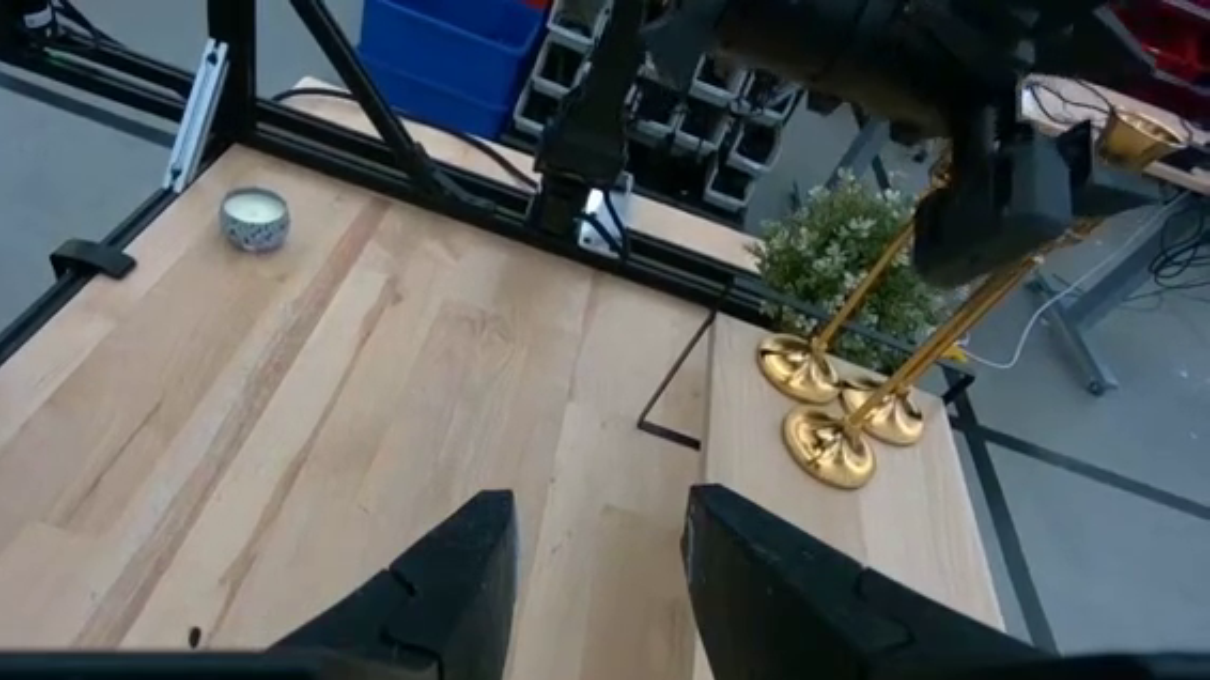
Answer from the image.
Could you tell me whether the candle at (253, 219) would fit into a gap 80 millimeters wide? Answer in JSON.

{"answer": true}

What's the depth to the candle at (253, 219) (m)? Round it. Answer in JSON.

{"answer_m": 0.64}

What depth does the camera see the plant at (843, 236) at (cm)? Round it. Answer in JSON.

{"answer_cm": 61}

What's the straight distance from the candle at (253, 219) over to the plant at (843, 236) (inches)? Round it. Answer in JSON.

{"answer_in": 21}

